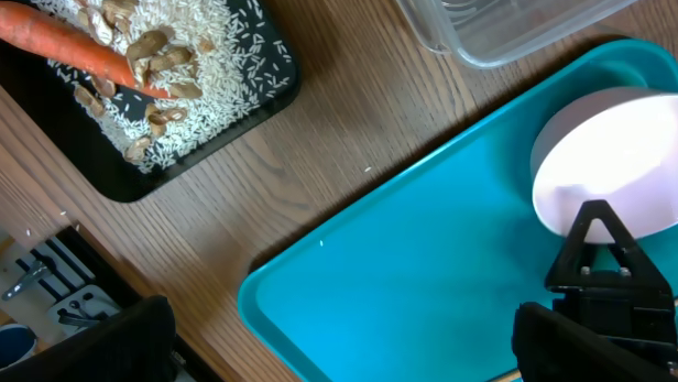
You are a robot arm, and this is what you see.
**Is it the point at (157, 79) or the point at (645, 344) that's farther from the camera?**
point at (157, 79)

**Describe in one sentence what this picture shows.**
A wooden table seen from above holds a tray of white rice with a carrot and brown pieces, a bright tray with a pale cup or bowl on it, and a clear plastic container, with black gripper parts in view.

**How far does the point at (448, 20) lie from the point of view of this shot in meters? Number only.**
0.250

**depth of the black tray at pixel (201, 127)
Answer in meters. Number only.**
0.294

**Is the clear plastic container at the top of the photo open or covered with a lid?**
Open

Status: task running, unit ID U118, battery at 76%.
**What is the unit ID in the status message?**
U118

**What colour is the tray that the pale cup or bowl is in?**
Blue

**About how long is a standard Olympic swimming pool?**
A standard Olympic swimming pool is 50 metres long.

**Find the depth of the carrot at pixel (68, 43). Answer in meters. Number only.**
0.255

